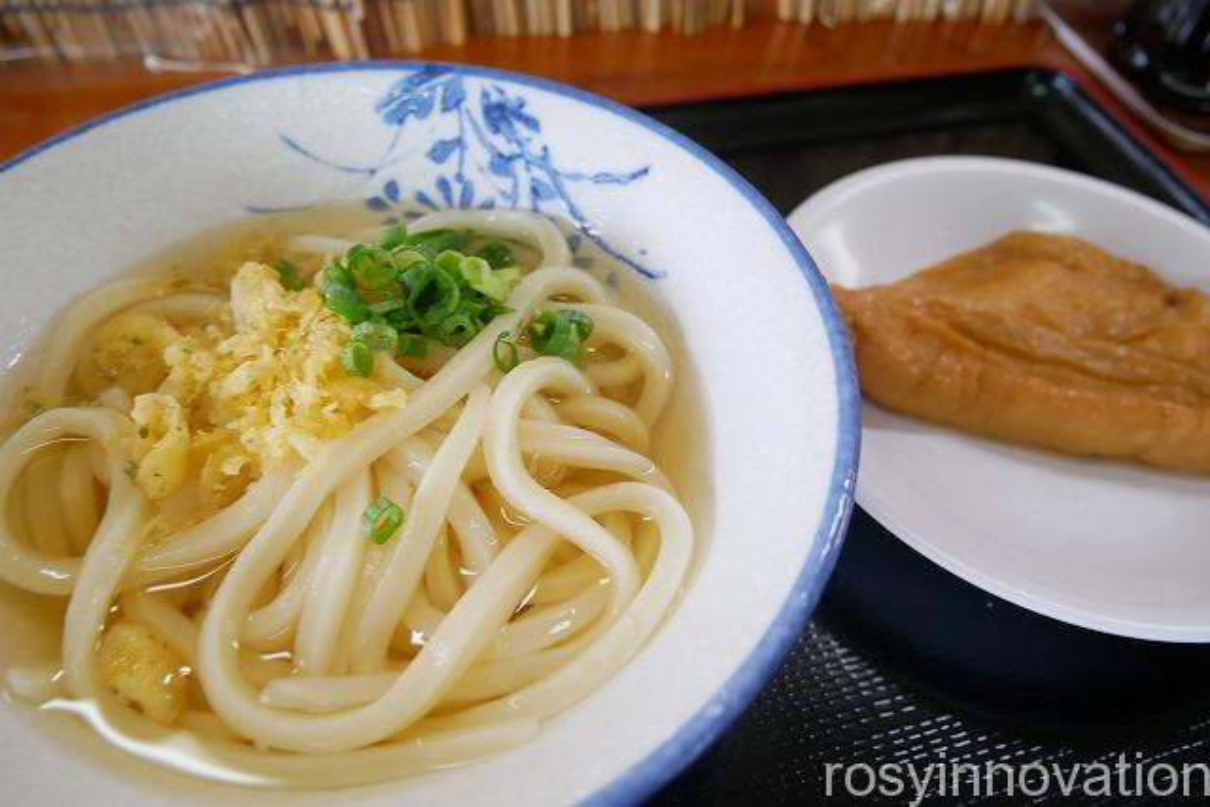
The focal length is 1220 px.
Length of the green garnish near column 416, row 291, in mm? 44
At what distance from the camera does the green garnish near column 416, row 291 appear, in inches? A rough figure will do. 11
